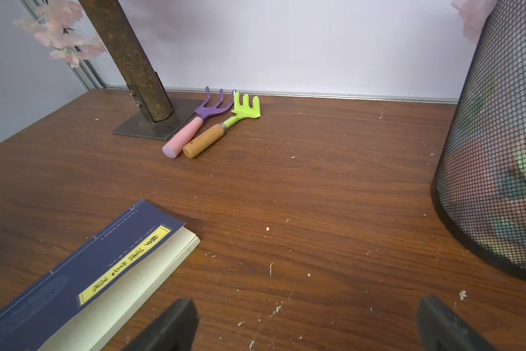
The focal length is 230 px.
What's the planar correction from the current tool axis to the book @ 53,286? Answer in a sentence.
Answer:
In the gripper frame, pointing the fingers straight at the book @ 53,286 calls for a shift of 29.5 centimeters left and 14.9 centimeters down.
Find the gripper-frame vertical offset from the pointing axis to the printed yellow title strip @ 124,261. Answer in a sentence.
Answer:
The up/down move of the end effector in its own frame that lines it up with the printed yellow title strip @ 124,261 is 13.3 centimeters down.
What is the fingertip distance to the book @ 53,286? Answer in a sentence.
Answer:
Measured from the fingertips, the book @ 53,286 is 35.3 centimeters away.
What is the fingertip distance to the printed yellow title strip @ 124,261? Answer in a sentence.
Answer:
Measured from the fingertips, the printed yellow title strip @ 124,261 is 29.4 centimeters away.
